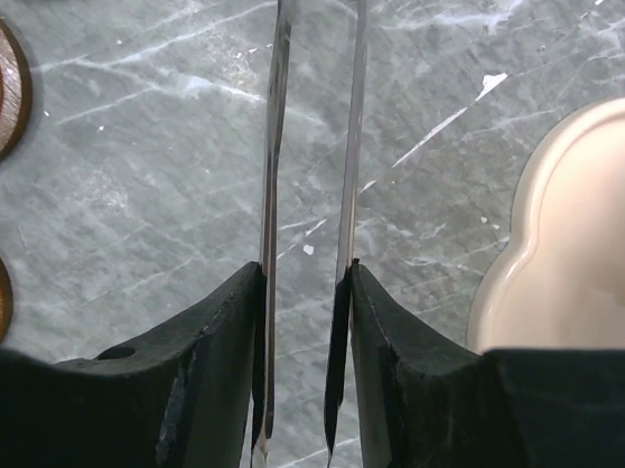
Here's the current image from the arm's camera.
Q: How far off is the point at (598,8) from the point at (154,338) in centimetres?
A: 34.4
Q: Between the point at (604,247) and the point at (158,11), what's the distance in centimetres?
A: 33.1
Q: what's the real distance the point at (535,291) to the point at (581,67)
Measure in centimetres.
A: 15.6
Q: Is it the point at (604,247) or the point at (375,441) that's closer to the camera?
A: point at (375,441)
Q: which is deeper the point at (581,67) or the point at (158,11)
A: point at (581,67)
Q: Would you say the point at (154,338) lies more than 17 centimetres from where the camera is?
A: no
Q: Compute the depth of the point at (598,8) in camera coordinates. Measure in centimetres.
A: 28.4
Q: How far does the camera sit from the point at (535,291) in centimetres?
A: 30.4
